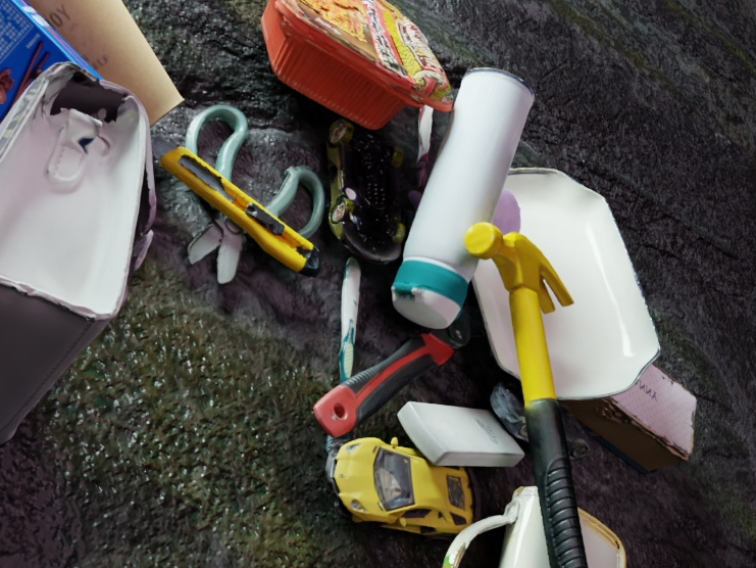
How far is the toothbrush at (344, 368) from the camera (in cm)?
76.6
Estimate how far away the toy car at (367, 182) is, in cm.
82.7
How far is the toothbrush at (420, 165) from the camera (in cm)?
91.3
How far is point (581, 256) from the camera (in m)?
0.878
